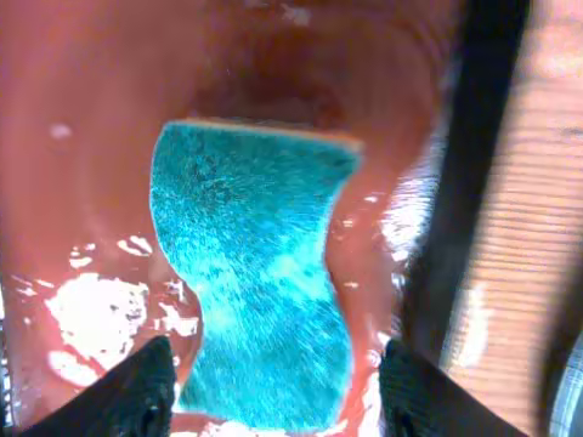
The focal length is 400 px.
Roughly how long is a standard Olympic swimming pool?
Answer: 50 metres
Tell me the distance from the camera to the teal sponge at pixel 255,273. In mm, please.
Answer: ~137 millimeters
The teal sponge at pixel 255,273 and the wet reddish-brown tray at pixel 68,158: distance (mm)?
Answer: ~88 millimeters
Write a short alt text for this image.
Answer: Gripper fingers near a sponge on a shiny surface
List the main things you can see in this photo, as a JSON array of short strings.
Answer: ["teal sponge", "shiny reddish-brown surface", "black edge", "wooden surface", "dark gripper fingers"]
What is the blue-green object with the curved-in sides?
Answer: A sponge
